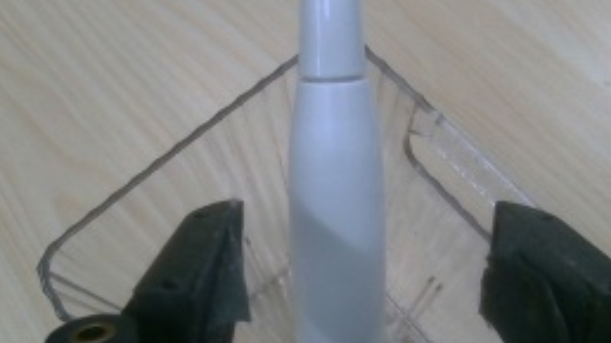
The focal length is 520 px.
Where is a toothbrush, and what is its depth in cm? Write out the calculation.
Position in the image: (335, 152)
Edges: (290, 203), (382, 203)
Span in pixels = 382 − 290 = 92 px
Real span ≈ 2.1 cm
Depth = focal length × real span / span in pixels = 520 × 2.1 / 92 = 11.9 cm
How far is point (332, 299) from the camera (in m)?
0.120
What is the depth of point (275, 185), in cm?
15.9
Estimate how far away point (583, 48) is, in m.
0.262
